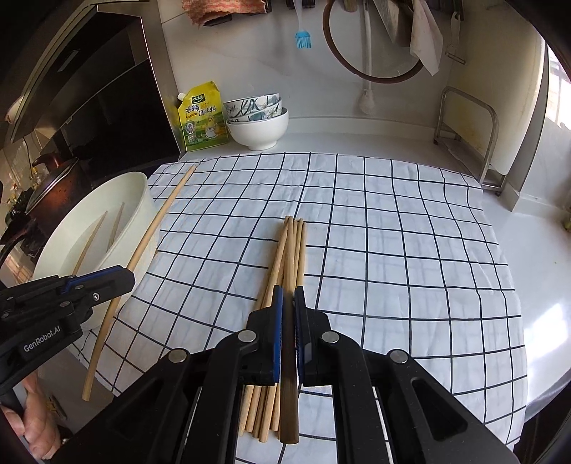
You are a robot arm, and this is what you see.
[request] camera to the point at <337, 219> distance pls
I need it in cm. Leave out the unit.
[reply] 27.5
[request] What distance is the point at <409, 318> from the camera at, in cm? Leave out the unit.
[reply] 17.7
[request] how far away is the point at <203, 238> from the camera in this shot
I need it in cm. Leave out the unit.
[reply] 28.0
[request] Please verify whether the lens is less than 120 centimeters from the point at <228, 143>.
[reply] Yes.
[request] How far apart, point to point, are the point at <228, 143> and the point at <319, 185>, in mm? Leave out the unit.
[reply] 311
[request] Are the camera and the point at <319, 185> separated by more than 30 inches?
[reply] No.
